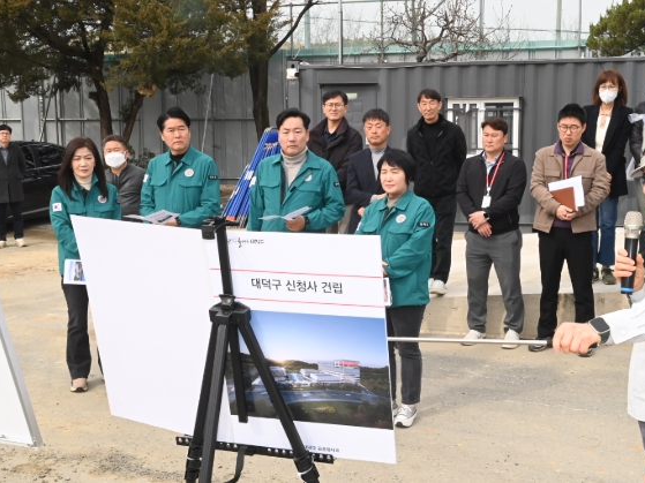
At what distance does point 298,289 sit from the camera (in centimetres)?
277

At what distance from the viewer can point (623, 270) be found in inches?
119

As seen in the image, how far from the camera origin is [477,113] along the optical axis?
13197mm

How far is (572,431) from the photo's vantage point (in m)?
5.10

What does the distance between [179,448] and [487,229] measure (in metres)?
3.18

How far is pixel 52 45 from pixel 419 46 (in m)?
9.08

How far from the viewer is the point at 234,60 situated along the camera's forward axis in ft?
69.1

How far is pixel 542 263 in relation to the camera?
22.9 ft

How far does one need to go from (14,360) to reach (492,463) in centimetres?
262

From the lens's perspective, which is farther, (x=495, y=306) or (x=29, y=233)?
(x=29, y=233)

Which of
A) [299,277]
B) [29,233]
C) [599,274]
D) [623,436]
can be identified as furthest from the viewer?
[29,233]

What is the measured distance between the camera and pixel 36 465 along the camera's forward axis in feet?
15.8

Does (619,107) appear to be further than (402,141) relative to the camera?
No

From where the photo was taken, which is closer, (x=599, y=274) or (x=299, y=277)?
(x=299, y=277)

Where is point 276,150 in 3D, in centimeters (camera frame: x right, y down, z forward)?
(-75, -149, 1379)

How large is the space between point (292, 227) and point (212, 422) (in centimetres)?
279

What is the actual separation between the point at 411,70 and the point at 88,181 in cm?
819

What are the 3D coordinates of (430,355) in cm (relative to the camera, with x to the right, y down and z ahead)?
(89, 94, 690)

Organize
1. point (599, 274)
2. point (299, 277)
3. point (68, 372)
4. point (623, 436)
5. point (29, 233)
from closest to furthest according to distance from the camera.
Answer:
point (299, 277), point (623, 436), point (68, 372), point (599, 274), point (29, 233)

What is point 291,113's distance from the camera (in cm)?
585

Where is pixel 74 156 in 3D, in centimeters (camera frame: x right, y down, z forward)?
(-175, -60, 599)

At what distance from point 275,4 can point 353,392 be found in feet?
64.9

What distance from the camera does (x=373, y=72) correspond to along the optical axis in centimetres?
1338
